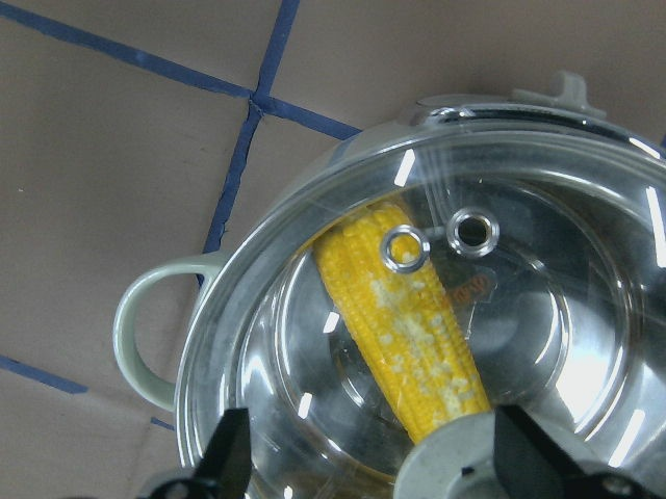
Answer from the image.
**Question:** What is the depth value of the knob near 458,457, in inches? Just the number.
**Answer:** 5.8

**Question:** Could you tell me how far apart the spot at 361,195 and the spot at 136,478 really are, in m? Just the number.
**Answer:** 0.310

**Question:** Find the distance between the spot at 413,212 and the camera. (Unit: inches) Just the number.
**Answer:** 8.7

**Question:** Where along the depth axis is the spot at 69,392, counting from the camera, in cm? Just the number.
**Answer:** 34.9

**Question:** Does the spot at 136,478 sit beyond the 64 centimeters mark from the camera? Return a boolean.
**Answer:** False

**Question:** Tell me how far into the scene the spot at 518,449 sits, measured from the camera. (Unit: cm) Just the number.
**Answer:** 13.0

